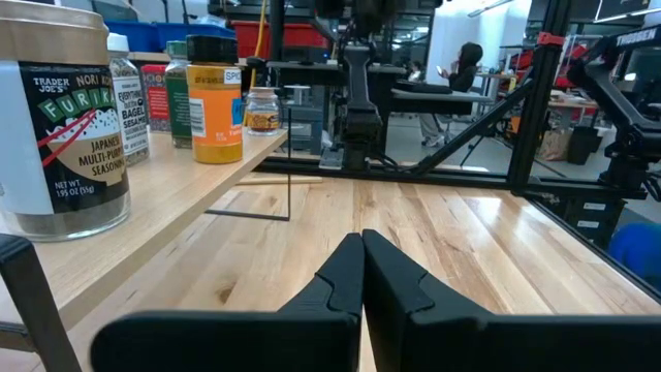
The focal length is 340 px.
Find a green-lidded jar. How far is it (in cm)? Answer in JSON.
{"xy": [176, 70], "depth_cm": 33.8}
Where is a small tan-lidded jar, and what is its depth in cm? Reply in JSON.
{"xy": [65, 199], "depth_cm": 17.3}
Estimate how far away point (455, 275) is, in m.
0.413
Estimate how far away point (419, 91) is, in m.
1.350
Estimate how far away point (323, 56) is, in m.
1.292
